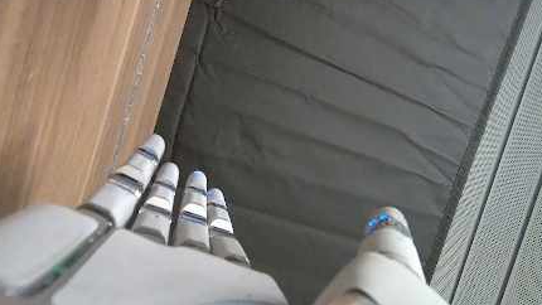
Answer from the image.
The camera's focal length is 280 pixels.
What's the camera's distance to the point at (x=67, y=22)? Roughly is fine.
7 inches

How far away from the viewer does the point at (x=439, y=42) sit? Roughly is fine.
32 inches

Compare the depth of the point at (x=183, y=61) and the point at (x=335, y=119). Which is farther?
the point at (x=335, y=119)

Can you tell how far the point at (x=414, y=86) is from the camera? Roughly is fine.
31 inches

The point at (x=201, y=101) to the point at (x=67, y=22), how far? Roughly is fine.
19 inches

